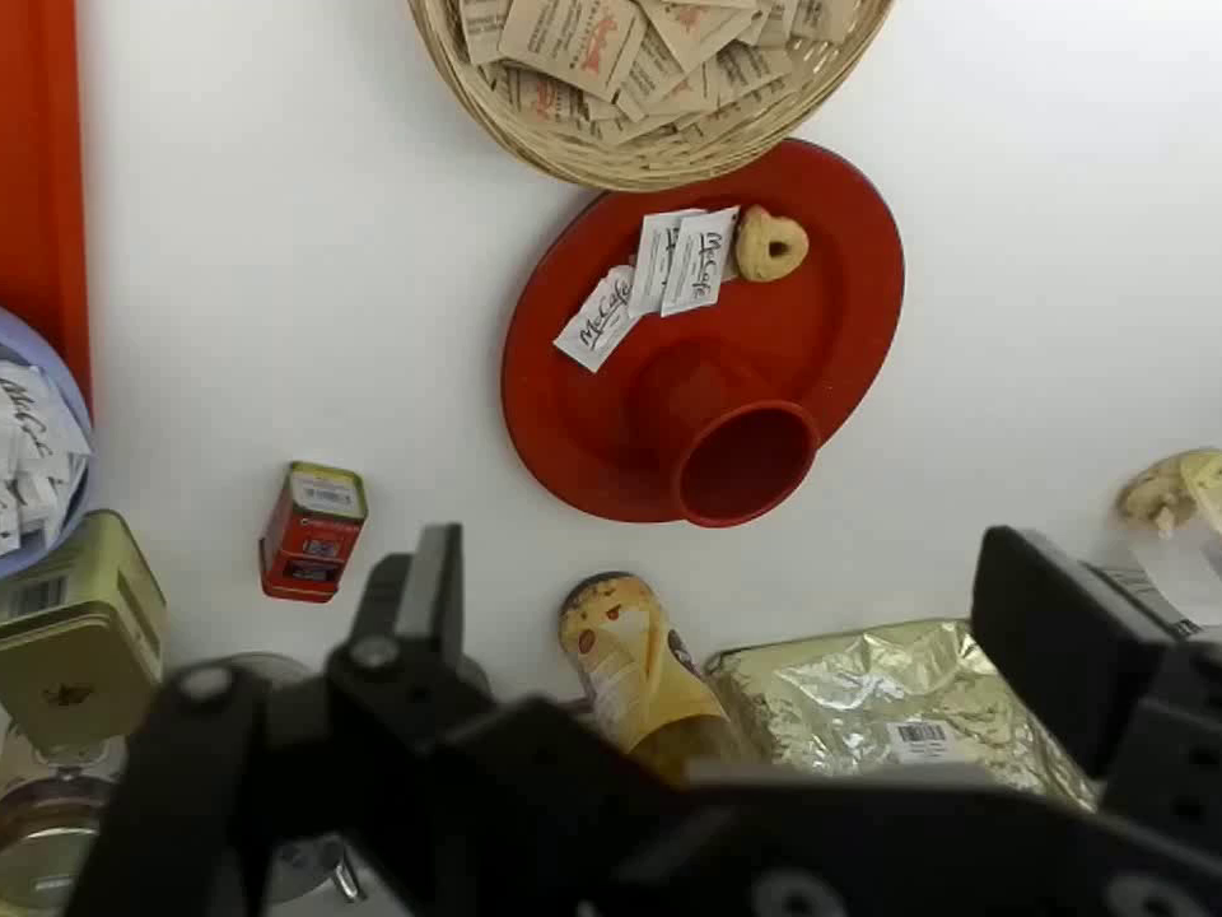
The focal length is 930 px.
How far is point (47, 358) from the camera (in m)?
0.427
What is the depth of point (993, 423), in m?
0.699
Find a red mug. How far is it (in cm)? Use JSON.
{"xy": [741, 464], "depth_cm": 58.4}
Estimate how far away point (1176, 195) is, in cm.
62.0
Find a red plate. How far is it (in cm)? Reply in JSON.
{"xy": [539, 371], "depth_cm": 55.5}
